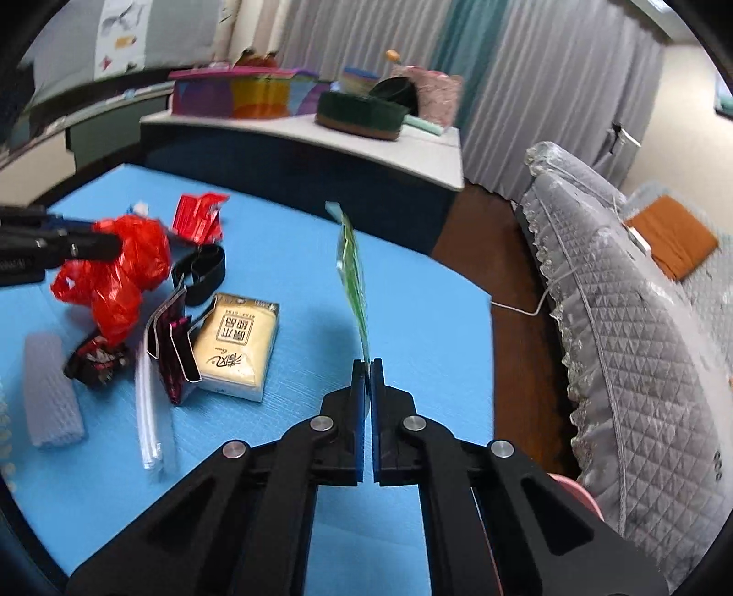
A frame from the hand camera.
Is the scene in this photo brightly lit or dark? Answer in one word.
Bright
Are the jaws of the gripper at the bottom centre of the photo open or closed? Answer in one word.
Closed
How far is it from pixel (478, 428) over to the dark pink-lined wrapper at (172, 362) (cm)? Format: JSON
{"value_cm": 22.3}
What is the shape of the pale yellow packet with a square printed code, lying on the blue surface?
Rectangular block
